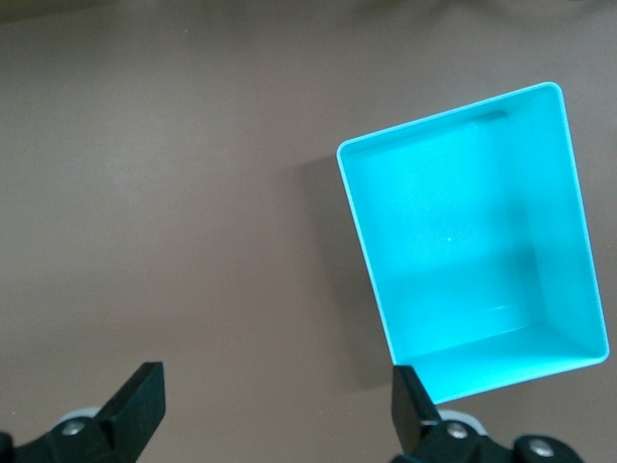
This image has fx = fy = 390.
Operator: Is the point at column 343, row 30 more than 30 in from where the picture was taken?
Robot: no
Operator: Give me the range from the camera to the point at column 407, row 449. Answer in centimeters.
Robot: 12.6 cm
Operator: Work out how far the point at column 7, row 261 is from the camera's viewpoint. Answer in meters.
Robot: 0.543 m
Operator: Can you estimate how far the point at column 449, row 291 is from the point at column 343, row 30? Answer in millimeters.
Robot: 372 mm
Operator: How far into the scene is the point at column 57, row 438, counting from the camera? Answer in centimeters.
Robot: 10.1 cm
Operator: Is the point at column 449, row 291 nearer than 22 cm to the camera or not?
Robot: no
